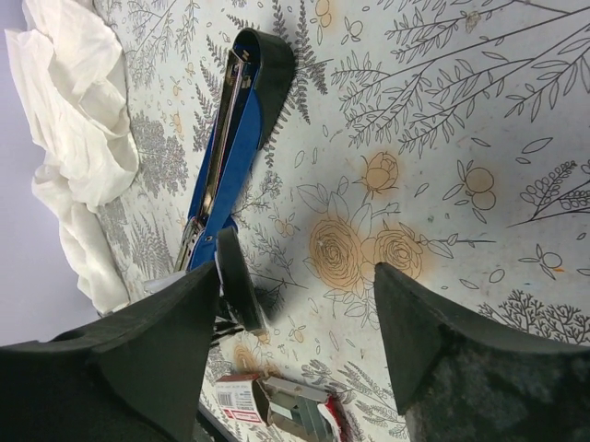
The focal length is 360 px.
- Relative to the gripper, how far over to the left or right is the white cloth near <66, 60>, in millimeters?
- 267 millimeters left
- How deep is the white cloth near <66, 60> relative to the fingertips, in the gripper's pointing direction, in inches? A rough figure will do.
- ~13 inches
